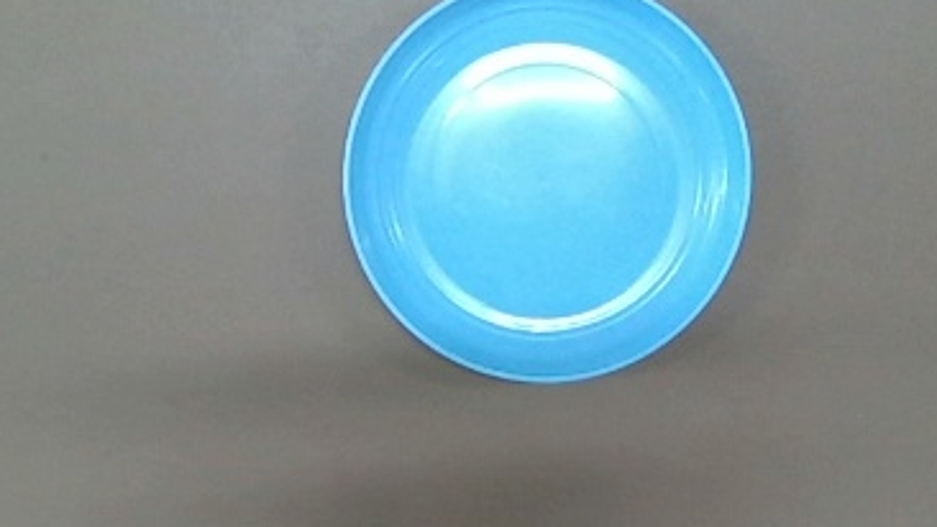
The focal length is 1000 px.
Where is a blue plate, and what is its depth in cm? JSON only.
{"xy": [551, 170], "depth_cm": 49.9}
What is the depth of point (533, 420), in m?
0.527
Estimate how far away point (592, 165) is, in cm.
49.8
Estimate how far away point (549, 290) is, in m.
0.508
